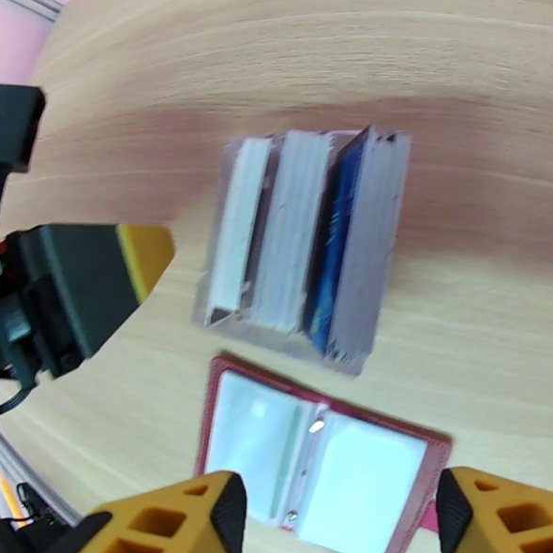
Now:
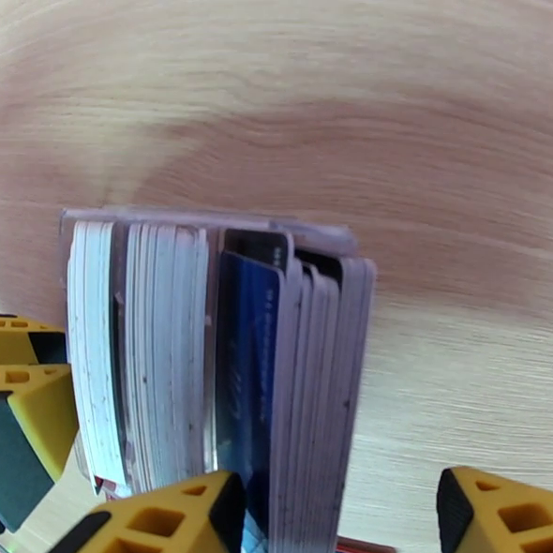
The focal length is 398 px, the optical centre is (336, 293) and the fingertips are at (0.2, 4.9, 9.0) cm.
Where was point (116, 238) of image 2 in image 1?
[271, 147]
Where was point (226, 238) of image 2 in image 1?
[339, 143]
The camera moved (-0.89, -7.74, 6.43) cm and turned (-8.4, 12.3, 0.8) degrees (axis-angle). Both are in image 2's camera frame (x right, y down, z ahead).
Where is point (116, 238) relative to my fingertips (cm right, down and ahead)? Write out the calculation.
Match in image 1: (271, 147)
Lens distortion: small
With the camera's turn undone = (271, 147) rotated by (8.4, -12.3, -0.8) degrees = (167, 66)
Parallax in y = 66 - 238 = -172 px
Pixels from centre = 66 - 293 = -227 px
Depth = (focal length · move down - pixels from centre · move ahead) / parallax = (398 · (-7.74) - (-227) · 6.43) / (-172) = (-3080.52 - (-1459.61)) / (-172) = -1620.91 / (-172) = 9.4 cm
Right of the camera ≈ -6.0 cm
Down from the camera ≈ -1.5 cm
Offset = (right, down, depth) - fingertips = (-6.0, -1.5, 9.4) - (0.2, 4.9, 9.0) = (-6.2, -6.4, 0.4) cm
Is that point where the fingertips would close? no
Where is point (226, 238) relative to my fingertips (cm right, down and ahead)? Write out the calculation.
Match in image 1: (339, 143)
Lens distortion: small
With the camera's turn undone = (339, 143) rotated by (8.4, -12.3, -0.8) degrees = (247, 68)
Parallax in y = 68 - 238 = -170 px
Pixels from centre = 68 - 293 = -225 px
Depth = (focal length · move down - pixels from centre · move ahead) / parallax = (398 · (-7.74) - (-225) · 6.43) / (-170) = (-3080.52 - (-1446.75)) / (-170) = -1633.77 / (-170) = 9.6 cm
Right of the camera = (x - centre x) · depth / focal length = (226 - 336) · 9.6 / 398 = -2.7 cm
Down from the camera = (y - centre y) · depth / focal length = (238 - 293) · 9.6 / 398 = -1.3 cm
Offset = (right, down, depth) - fingertips = (-2.7, -1.3, 9.6) - (0.2, 4.9, 9.0) = (-2.9, -6.2, 0.6) cm
Is that point where the fingertips would close? no
